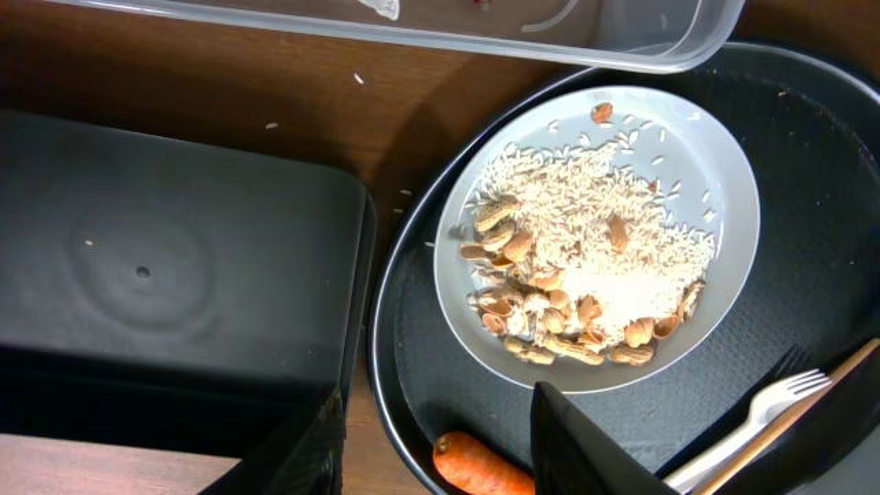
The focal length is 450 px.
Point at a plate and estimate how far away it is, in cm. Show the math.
Location: (682, 136)
Opposite edges: (444, 315), (749, 163)
Size in the image = √((749 − 444)² + (315 − 163)²) = 341 px
Physical size ≈ 18.5 cm
Distance = focal length × physical size ÷ size in the image = 450 × 18.5 ÷ 341 = 24.4 cm
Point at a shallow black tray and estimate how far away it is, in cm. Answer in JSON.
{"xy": [799, 110], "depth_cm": 25.0}
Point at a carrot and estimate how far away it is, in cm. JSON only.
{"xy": [469, 465], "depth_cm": 29.6}
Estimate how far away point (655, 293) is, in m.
0.27
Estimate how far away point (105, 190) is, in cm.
25.0
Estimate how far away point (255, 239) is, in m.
0.27
